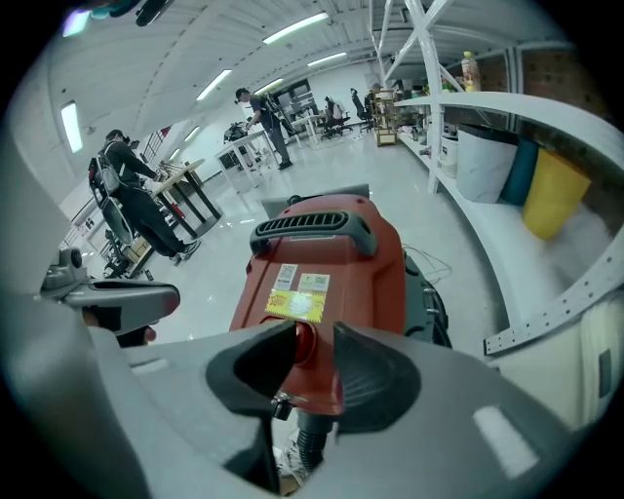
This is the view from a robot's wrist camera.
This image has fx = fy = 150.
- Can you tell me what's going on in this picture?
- A wide-angle gripper view shows a red machine with a dark handle in a bright workshop, with people standing at tables on the left and white shelves on the right.
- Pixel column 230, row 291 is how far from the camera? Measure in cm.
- Approximately 77.9 cm
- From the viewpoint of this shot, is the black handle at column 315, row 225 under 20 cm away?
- Yes
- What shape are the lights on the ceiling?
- They are long, narrow rectangular strips.
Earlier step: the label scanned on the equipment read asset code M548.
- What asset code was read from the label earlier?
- The asset code read earlier was M548.
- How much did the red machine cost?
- The photo doesn't show what it cost, so I can't tell.
